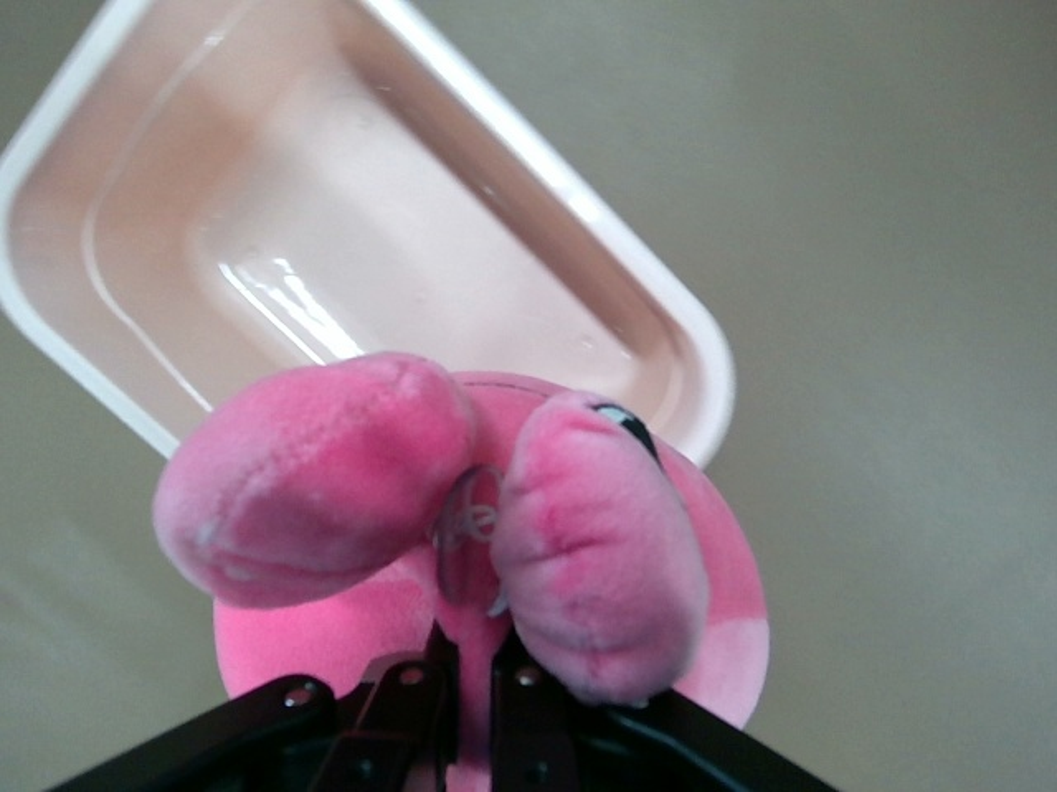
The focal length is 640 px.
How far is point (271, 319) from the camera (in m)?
0.434
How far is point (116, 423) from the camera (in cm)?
46.2
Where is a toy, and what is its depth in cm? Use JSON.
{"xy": [365, 499], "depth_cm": 10.8}
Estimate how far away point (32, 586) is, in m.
0.498
